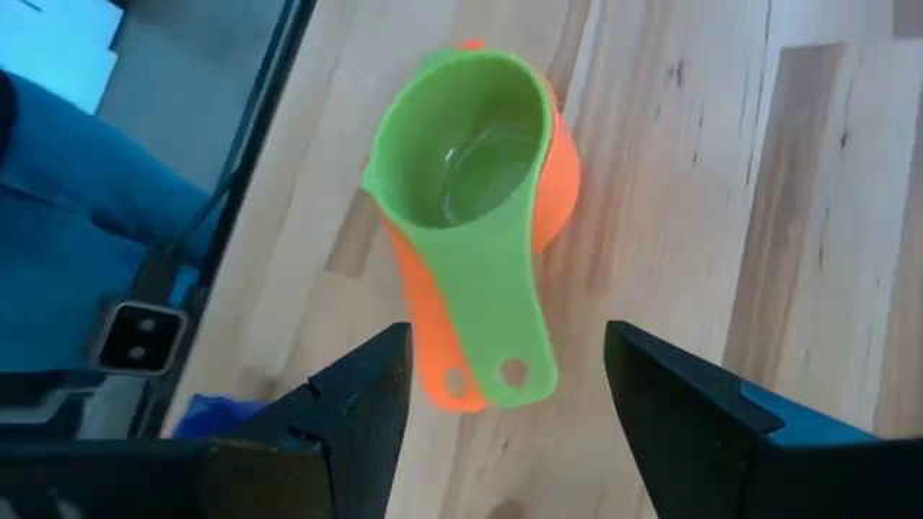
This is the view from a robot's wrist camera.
Prompt: left shift needed to align gripper with the orange cup at pixel (558, 173)? (yes/no)
Response: no

Prompt: how far do the fingers have to go forward to get to the orange cup at pixel (558, 173)
Tell me briefly.
Response: Roughly 85 mm.

